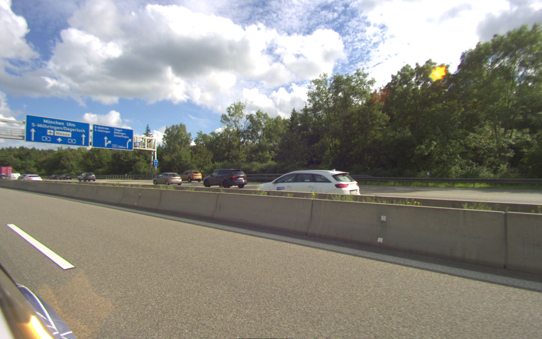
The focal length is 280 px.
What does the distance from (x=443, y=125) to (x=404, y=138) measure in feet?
11.0

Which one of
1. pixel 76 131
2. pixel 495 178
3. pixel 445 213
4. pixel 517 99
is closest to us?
pixel 445 213

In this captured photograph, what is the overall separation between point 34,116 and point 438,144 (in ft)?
186

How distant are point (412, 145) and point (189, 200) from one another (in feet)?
82.8

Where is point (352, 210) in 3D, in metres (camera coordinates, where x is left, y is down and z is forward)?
(-1.81, 0.87, 5.96)

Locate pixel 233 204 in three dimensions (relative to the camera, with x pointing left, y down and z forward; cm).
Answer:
(99, 104, 833)

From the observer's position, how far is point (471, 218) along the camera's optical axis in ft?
15.1

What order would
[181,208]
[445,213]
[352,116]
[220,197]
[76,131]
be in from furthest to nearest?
1. [76,131]
2. [352,116]
3. [181,208]
4. [220,197]
5. [445,213]

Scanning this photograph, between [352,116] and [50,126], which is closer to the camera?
[352,116]

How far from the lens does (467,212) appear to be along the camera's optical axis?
469 centimetres

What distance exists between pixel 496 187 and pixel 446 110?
35.1 feet

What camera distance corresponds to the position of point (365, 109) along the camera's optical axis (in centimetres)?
3728

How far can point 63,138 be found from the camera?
4771cm

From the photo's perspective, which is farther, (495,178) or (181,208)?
(495,178)

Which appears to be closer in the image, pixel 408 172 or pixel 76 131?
pixel 408 172

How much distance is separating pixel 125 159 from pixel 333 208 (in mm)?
78251

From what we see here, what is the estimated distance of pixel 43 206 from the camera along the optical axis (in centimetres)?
1325

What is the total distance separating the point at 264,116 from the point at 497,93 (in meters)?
32.4

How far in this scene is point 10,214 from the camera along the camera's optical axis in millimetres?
10852

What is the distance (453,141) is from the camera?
27.7m

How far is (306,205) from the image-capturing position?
667cm

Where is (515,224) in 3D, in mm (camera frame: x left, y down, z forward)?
(-3766, 825, 4261)

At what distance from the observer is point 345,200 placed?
6166 millimetres
